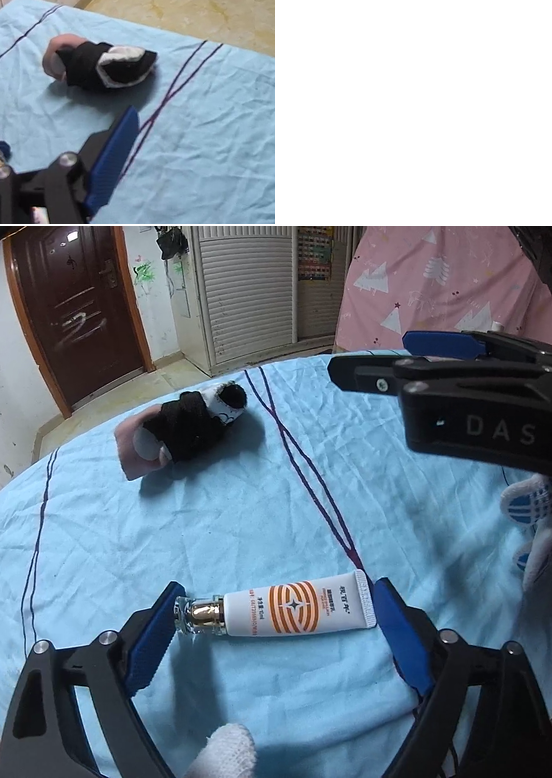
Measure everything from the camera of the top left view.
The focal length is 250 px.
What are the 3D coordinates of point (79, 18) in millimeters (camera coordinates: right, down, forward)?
(-76, -108, 287)

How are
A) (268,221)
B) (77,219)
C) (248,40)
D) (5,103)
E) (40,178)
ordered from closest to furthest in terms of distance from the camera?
1. (77,219)
2. (40,178)
3. (268,221)
4. (5,103)
5. (248,40)

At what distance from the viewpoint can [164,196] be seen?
16.2cm

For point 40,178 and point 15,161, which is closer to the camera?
point 40,178

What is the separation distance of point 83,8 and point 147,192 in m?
1.75

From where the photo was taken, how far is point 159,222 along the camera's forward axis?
152 millimetres

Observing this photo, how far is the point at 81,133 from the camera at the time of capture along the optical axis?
0.652 ft

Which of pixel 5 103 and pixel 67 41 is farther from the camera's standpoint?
pixel 5 103

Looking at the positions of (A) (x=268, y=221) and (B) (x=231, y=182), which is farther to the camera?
(B) (x=231, y=182)

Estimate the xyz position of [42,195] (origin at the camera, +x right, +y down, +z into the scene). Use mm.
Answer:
(-35, 31, 81)

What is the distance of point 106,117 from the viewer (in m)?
0.20

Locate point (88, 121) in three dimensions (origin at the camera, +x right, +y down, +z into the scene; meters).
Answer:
(-0.041, 0.009, 0.204)

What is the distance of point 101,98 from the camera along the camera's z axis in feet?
0.71

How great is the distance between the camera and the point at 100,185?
85mm

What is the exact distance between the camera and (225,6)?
1507 mm

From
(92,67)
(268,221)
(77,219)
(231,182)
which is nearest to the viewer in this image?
(77,219)

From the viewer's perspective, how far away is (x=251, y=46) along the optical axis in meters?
1.26

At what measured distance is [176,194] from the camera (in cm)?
16.1

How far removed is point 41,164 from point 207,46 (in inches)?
7.43

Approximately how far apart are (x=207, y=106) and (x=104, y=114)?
0.08 meters

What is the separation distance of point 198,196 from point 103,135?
0.09 m

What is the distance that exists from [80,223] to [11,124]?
0.18 m

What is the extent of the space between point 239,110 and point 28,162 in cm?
17.7
